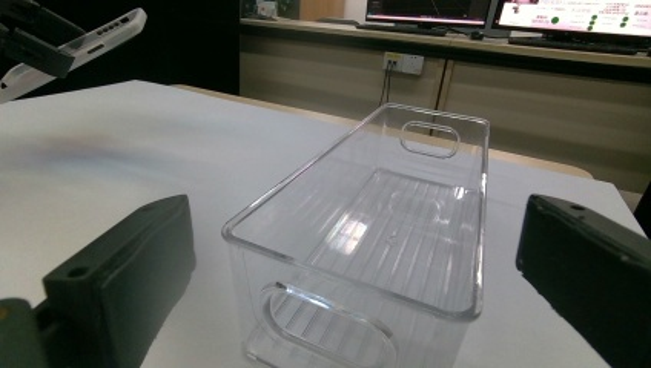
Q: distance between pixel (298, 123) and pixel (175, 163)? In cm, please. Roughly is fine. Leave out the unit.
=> 19
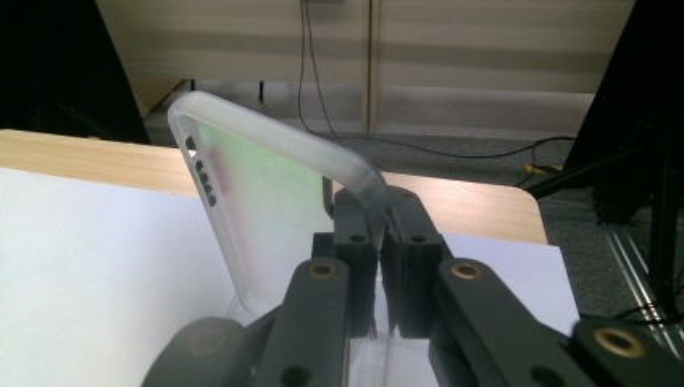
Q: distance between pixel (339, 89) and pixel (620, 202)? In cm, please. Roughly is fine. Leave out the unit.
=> 134
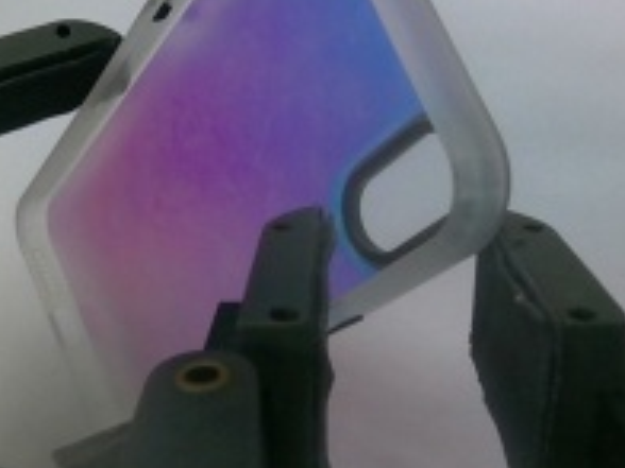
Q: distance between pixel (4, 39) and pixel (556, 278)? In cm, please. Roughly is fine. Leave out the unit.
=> 12
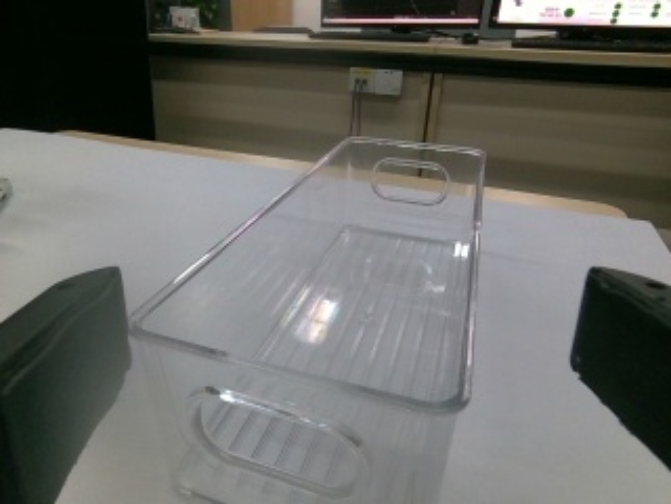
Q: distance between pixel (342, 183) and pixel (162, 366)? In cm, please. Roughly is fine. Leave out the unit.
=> 23
